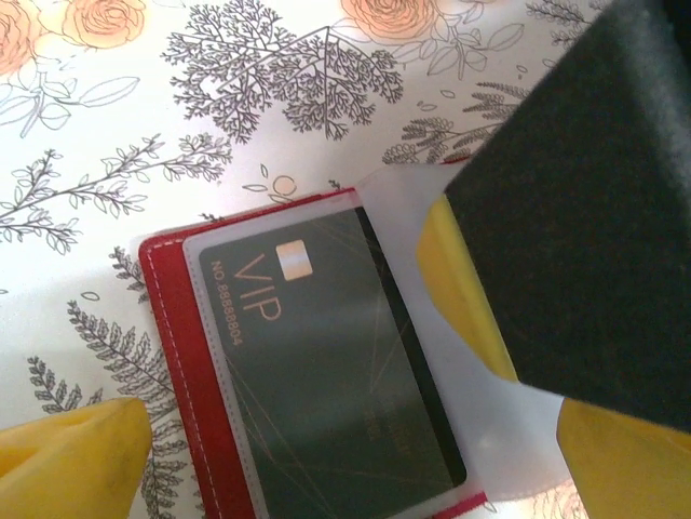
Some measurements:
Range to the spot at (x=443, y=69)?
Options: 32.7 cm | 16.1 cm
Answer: 16.1 cm
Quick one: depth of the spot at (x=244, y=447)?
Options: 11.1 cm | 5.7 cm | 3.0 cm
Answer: 11.1 cm
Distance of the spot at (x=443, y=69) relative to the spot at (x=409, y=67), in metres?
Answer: 0.013 m
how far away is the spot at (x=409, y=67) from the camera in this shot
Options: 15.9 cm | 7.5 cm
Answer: 15.9 cm
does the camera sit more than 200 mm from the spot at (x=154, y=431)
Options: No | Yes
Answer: No
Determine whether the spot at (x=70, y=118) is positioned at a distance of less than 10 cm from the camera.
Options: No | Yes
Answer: No
